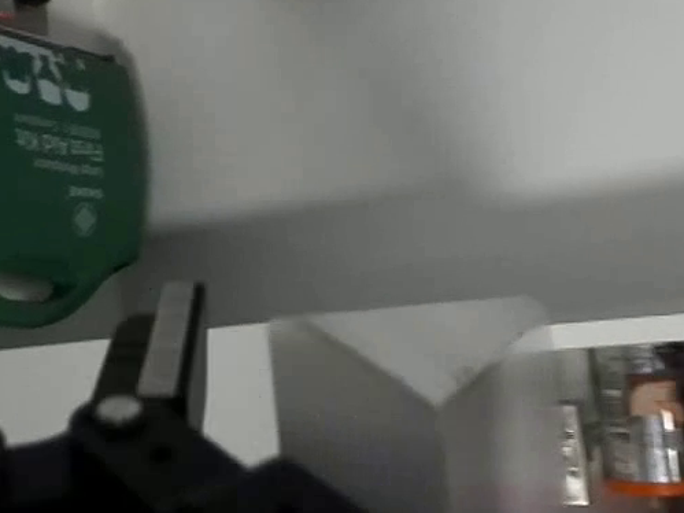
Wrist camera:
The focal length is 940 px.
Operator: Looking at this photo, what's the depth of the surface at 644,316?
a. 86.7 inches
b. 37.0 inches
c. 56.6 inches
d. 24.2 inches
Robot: d.
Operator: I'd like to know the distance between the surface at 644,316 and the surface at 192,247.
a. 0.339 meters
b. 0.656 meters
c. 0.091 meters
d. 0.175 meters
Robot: b.
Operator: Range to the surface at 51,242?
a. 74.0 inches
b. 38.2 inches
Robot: b.
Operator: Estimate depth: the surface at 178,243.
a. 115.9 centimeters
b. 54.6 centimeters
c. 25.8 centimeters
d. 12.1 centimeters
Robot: a.
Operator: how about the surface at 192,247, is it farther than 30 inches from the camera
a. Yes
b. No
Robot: a.
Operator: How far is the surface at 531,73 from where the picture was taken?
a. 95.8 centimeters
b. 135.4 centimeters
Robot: a.
